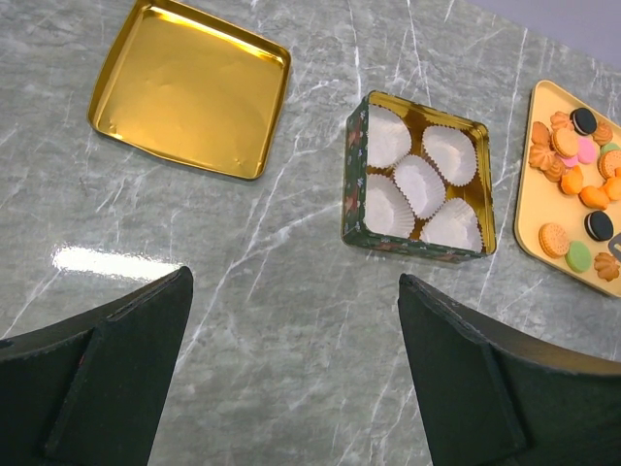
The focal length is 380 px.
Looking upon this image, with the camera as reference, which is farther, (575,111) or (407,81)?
(575,111)

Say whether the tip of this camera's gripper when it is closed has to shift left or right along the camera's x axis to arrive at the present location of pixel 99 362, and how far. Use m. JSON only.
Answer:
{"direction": "left", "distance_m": 0.041}

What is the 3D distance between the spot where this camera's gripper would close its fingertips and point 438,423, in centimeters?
7.0

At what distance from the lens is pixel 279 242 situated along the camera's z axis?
40.0 centimetres

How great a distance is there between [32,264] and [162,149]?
15.4 centimetres

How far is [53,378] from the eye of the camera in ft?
0.23

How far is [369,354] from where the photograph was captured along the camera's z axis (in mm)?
402

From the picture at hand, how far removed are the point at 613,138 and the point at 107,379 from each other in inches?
32.18

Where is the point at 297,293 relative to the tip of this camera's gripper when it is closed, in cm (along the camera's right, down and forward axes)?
(-0.6, 4.2, 24.3)

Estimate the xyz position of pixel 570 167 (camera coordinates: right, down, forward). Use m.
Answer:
(0.401, -0.104, 0.577)

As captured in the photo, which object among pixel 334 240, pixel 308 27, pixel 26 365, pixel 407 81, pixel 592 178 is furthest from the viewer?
pixel 592 178

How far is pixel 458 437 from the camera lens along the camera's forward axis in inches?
3.54

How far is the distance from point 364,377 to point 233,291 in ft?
0.53

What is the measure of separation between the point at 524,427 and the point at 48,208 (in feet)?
1.26

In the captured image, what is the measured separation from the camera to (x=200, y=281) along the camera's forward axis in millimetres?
363

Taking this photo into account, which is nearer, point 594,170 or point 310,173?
point 310,173

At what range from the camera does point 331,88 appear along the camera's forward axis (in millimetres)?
471

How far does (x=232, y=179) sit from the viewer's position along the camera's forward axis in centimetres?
39.9

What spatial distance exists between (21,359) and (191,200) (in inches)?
12.90

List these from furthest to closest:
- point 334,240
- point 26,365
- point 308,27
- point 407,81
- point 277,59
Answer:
point 407,81 > point 308,27 > point 277,59 > point 334,240 > point 26,365

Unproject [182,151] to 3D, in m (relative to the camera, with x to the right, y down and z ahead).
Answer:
(-0.129, -0.085, 0.386)

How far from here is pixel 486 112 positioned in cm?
55.6

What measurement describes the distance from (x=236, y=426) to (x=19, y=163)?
12.03 inches

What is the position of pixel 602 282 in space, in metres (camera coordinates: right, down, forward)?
(0.427, 0.069, 0.547)

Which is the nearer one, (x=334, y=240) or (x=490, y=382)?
(x=490, y=382)

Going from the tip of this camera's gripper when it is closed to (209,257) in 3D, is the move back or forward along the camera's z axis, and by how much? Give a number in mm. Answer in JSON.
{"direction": "forward", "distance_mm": 222}

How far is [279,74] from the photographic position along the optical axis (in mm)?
448
